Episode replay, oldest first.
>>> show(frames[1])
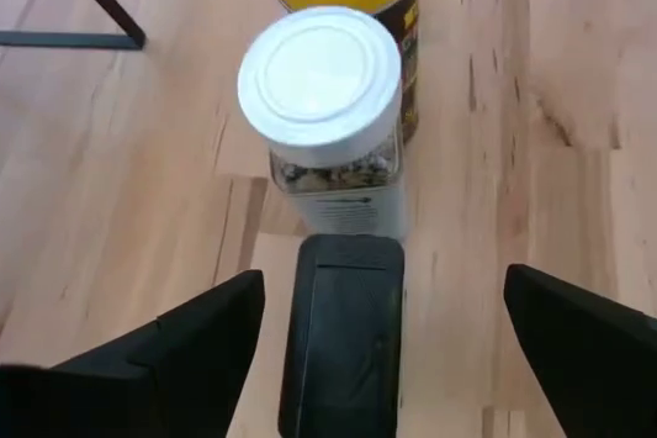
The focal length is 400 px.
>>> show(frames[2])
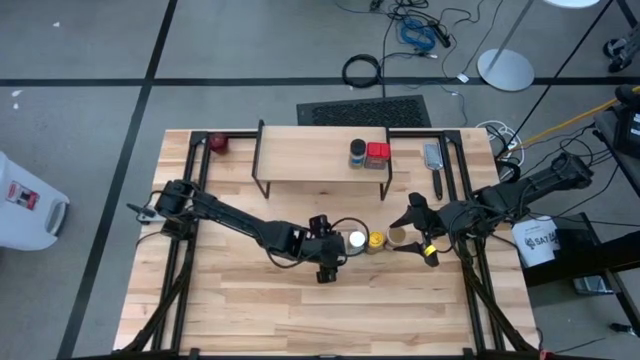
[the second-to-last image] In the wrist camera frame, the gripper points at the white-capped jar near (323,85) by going up.
